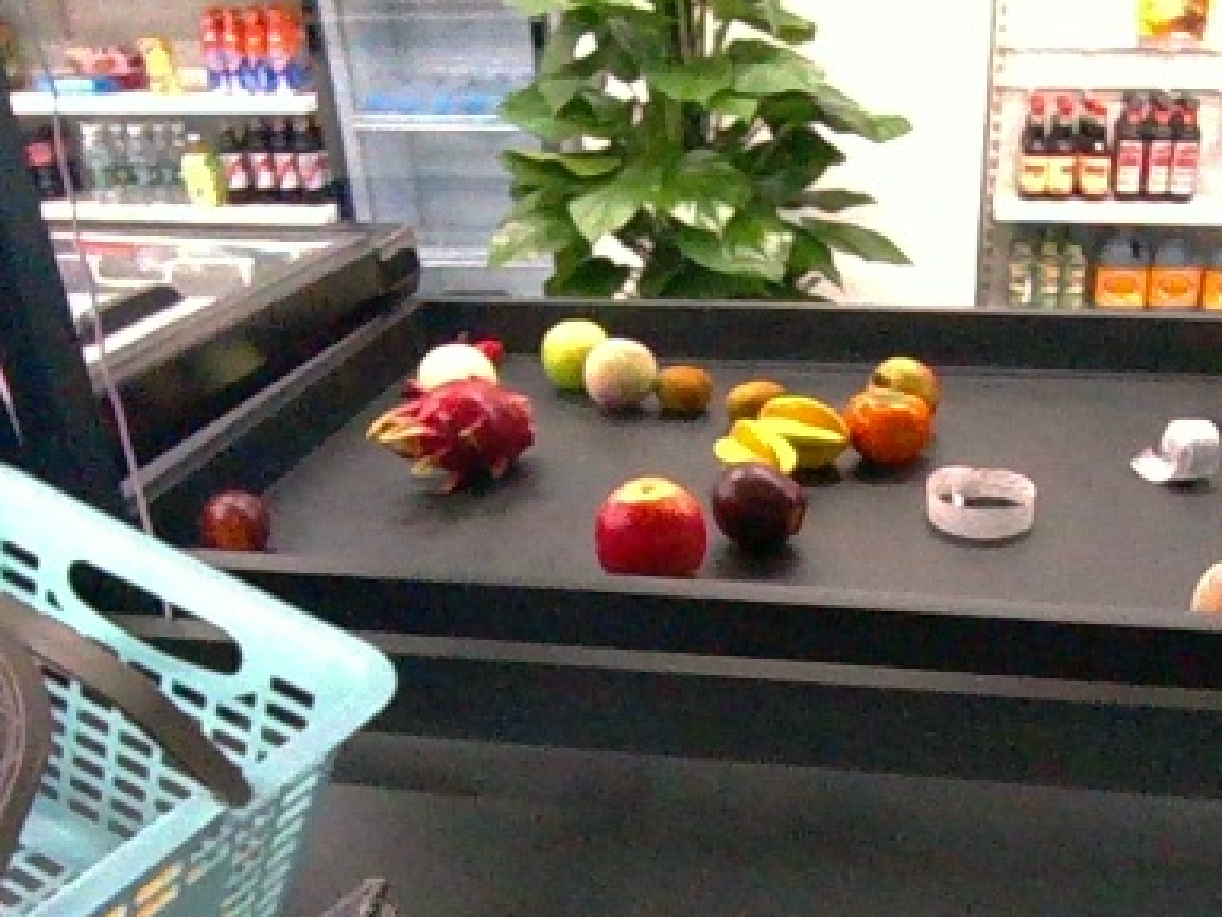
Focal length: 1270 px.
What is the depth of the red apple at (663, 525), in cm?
109.4
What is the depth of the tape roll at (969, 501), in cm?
117.6
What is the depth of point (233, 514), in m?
1.11
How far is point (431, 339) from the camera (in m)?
1.64
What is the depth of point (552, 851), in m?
0.79
